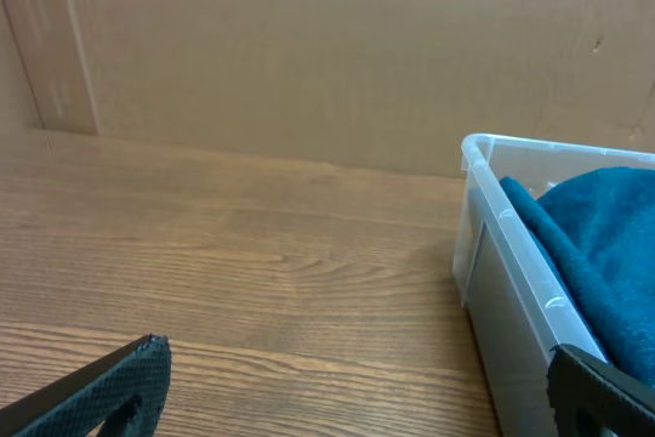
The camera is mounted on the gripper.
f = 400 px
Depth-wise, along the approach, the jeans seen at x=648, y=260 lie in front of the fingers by 150 mm.
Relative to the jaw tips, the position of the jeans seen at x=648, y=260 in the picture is higher.
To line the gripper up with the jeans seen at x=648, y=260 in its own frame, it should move 193 mm to the right and 65 mm down.
